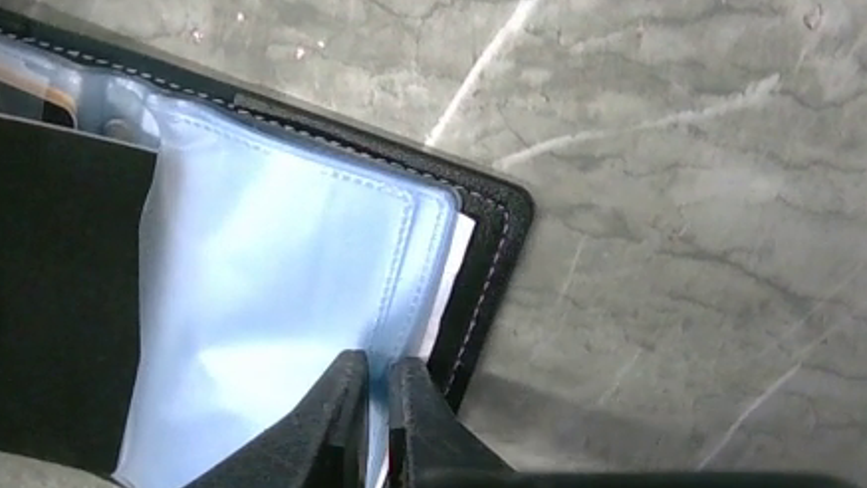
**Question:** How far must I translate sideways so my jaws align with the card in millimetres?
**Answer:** Laterally, the card lies away from the gripper tips by 80 mm left.

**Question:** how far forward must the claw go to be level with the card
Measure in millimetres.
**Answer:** Only counting the approach direction, the card is forward of the fingertip plane by 17 mm.

